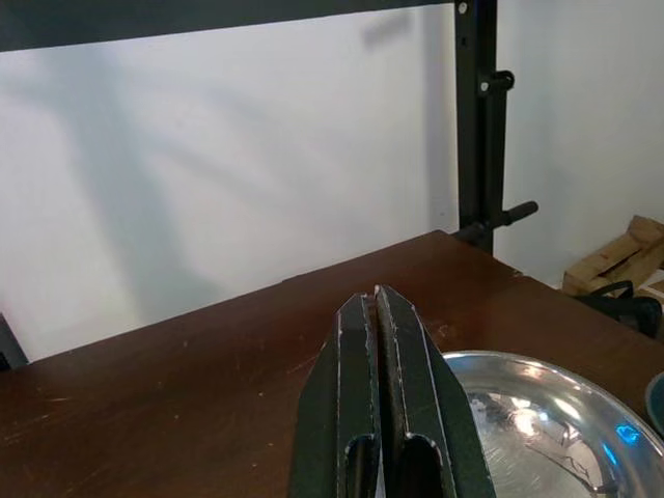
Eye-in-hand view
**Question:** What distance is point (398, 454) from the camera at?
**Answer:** That's 6.8 centimeters.

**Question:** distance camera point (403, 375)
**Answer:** 7.4 centimeters or so.

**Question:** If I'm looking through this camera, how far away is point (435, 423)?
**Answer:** Somewhere near 6.8 centimeters.

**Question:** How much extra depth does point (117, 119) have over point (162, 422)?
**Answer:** Just about 31.4 centimeters.

